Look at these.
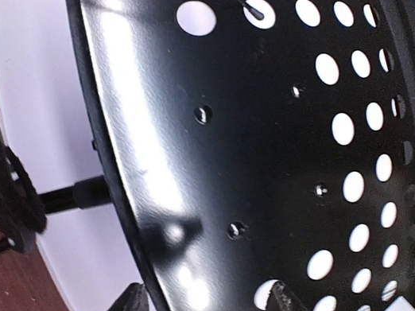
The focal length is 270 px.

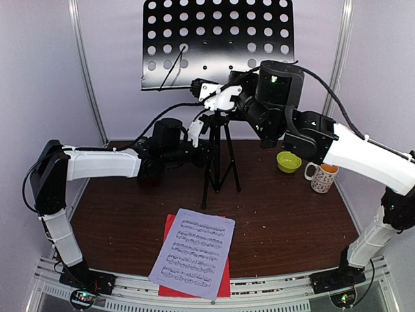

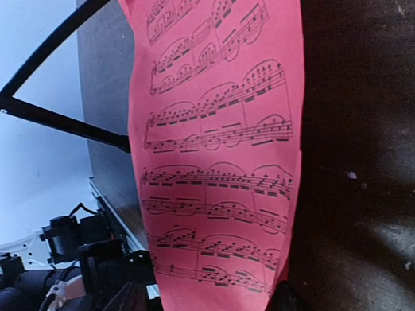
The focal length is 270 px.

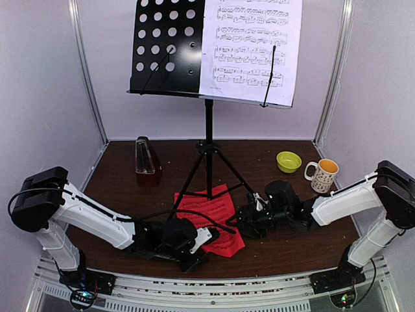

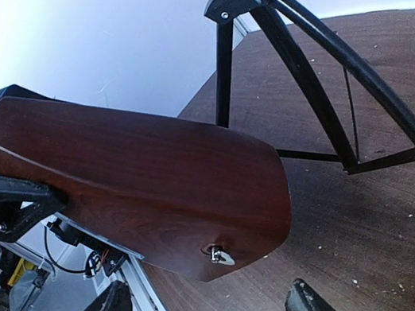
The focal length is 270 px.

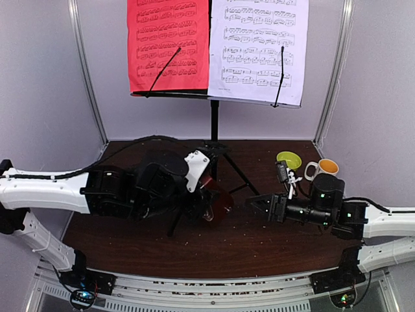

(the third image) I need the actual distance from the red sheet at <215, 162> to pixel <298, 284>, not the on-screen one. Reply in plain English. Somewhere around 86 millimeters.
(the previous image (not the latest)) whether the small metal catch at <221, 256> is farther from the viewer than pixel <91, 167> Yep.
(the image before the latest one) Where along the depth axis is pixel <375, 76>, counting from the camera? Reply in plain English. The camera is 140 millimeters from pixel <375, 76>.
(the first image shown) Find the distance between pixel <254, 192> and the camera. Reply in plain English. About 141 millimeters from the camera.
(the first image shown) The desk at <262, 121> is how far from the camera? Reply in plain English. The desk at <262, 121> sits about 144 millimeters away.
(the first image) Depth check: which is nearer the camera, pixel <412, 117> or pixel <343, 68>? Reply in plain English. Pixel <343, 68> is closer to the camera.
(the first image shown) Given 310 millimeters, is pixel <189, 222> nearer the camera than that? Yep.
